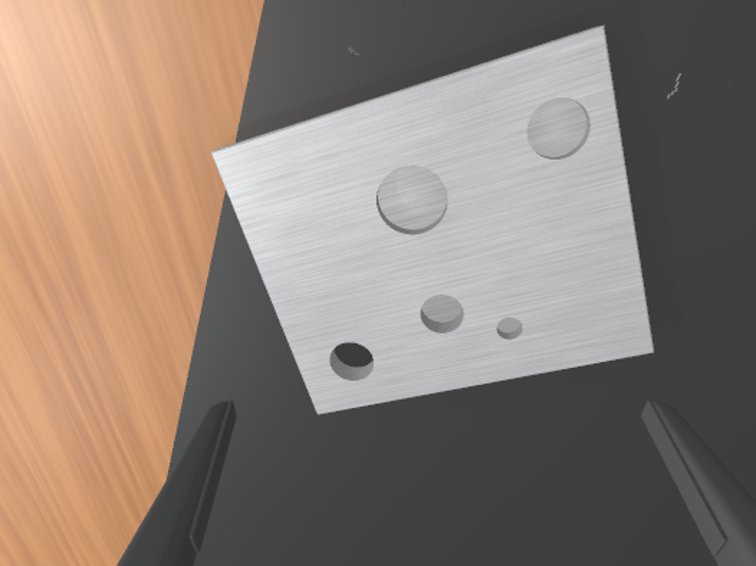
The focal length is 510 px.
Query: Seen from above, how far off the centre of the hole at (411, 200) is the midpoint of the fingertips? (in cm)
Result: Approximately 2 cm
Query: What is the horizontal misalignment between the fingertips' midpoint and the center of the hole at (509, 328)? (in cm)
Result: Approximately 4 cm
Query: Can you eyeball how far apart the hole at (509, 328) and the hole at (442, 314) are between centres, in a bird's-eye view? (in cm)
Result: Approximately 2 cm
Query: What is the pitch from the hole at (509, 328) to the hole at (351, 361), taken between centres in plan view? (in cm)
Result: Approximately 6 cm
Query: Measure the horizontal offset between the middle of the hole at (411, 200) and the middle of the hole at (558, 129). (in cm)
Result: Approximately 5 cm
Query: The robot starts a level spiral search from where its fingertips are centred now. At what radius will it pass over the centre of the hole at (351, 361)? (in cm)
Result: Approximately 5 cm
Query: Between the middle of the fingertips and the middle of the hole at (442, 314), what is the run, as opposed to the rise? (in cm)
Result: Approximately 2 cm
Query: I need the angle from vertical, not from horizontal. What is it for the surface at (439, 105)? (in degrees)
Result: Approximately 90°
